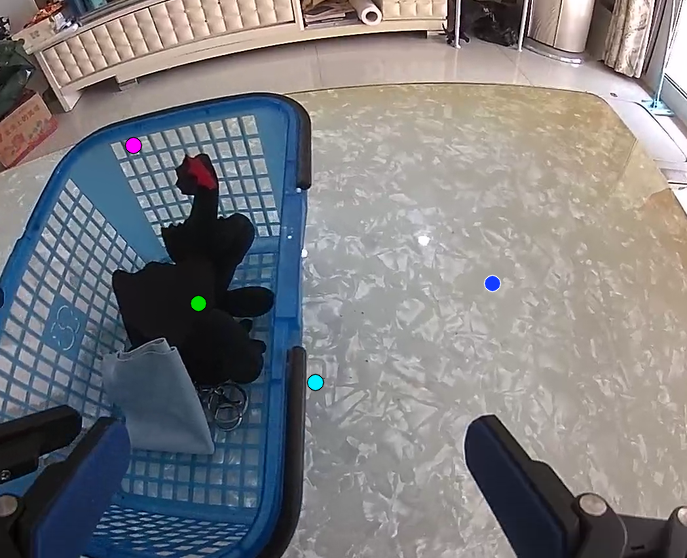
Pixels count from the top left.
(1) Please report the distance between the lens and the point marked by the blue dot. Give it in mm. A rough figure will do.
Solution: 294 millimetres
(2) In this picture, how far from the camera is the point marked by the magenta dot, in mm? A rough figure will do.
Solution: 240 millimetres
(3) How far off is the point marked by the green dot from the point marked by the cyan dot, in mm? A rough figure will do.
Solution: 93 millimetres
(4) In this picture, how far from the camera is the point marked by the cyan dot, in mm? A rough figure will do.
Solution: 260 millimetres
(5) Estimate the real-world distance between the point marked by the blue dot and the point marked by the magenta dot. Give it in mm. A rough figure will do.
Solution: 281 millimetres
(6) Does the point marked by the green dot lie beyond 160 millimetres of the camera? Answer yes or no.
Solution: yes
